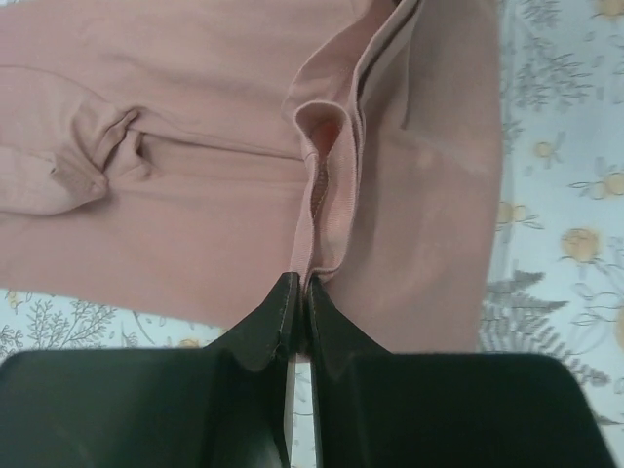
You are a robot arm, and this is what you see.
<question>Compare the depth of the pinched hem at x=314, y=219 and point x=604, y=200; which is closer to the camera?</question>
<answer>The pinched hem at x=314, y=219</answer>
<question>Could you check which is nearer to the camera, point x=143, y=183 or point x=436, y=254?</question>
<answer>Point x=436, y=254</answer>
<question>How far away does point x=496, y=86 sit from the point where this was shot (cm)?</question>
<answer>21.8cm</answer>
<question>Need depth of point x=497, y=440 from the camera. Give it in cm.</question>
<answer>2.9cm</answer>
<question>Tell me the distance from the camera to point x=439, y=47. Give it in cm.</question>
<answer>21.6cm</answer>
<question>Say the depth of point x=581, y=375. Give it in cm.</question>
<answer>20.6cm</answer>
<question>For the log: distance between point x=581, y=375 and the pinched hem at x=314, y=219 (cm)?</question>
<answer>17.6cm</answer>
